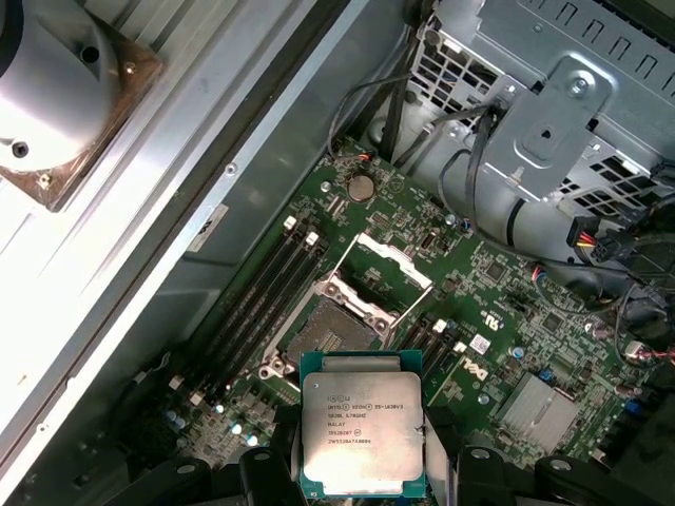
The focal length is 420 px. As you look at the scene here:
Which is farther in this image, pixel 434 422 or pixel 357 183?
pixel 357 183

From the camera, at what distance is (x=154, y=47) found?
0.35 m

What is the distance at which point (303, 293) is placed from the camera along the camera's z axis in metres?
0.33

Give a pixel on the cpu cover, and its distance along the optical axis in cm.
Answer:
(383,275), 32.6 cm

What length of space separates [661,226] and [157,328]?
0.31 m

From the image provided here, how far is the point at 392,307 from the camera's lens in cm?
32.4

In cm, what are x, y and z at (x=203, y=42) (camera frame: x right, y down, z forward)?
(-11.5, -18.4, 35.3)

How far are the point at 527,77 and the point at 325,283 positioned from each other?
193mm

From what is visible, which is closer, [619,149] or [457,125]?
[619,149]

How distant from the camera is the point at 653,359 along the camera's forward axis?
315 millimetres

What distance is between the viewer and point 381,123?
34.6 centimetres

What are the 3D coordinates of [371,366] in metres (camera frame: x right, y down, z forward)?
(0.013, 0.040, 0.155)

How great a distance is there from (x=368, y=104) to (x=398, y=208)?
93mm

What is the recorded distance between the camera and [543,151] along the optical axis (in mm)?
245

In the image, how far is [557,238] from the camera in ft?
1.10

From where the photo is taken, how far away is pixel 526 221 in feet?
1.10

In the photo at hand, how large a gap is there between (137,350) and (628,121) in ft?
1.07

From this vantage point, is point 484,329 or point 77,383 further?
point 484,329
